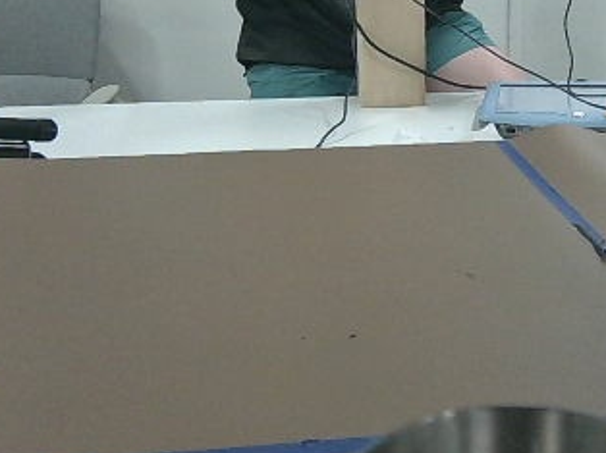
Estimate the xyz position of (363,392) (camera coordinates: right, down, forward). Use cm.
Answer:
(2.4, 6.5, 35.7)

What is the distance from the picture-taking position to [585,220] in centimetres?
52.3

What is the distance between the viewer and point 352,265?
1.570ft

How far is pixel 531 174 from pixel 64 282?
0.319m

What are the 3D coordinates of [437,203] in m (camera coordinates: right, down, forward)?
(0.085, -0.014, 0.567)

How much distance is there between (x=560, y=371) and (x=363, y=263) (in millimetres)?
144

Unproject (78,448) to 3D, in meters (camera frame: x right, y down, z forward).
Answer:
(-0.078, 0.078, 0.335)

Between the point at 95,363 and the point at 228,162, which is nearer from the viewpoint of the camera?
the point at 95,363

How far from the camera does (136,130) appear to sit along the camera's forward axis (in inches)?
48.53

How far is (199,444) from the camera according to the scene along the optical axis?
1.091 feet

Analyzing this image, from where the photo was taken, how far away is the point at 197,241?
0.521 meters

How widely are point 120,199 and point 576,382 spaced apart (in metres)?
0.344

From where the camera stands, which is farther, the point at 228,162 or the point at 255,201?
the point at 228,162

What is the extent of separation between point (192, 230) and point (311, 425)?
223mm

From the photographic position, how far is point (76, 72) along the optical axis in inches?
88.83

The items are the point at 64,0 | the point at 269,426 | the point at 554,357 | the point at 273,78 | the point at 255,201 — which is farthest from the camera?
the point at 64,0

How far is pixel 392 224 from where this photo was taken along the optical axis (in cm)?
53.3

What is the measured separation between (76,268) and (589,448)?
15.96 inches

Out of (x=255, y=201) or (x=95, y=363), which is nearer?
(x=95, y=363)

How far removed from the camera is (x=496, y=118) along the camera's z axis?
1.106 meters

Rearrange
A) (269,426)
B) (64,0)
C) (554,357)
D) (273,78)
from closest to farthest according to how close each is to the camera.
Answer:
(269,426)
(554,357)
(273,78)
(64,0)

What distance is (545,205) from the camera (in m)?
0.553

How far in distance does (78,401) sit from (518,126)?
827 millimetres
